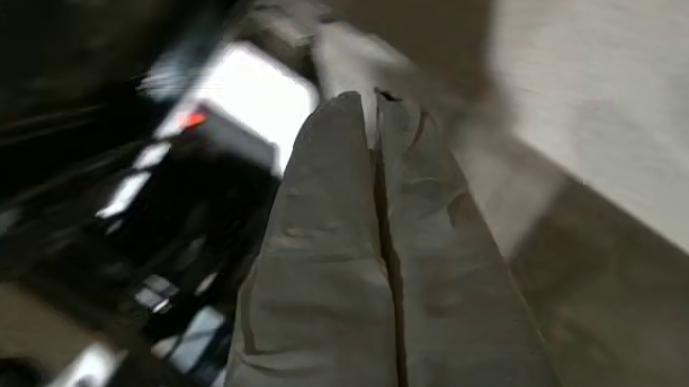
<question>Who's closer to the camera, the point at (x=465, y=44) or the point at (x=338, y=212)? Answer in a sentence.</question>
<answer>In the depth comparison of the point at (x=465, y=44) and the point at (x=338, y=212), the closer one is the point at (x=338, y=212).</answer>
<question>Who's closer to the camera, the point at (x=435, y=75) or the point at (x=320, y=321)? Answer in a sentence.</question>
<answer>In the depth comparison of the point at (x=435, y=75) and the point at (x=320, y=321), the closer one is the point at (x=320, y=321).</answer>
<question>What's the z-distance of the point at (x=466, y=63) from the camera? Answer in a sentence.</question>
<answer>The point at (x=466, y=63) lies at roughly 37 cm from the camera.</answer>
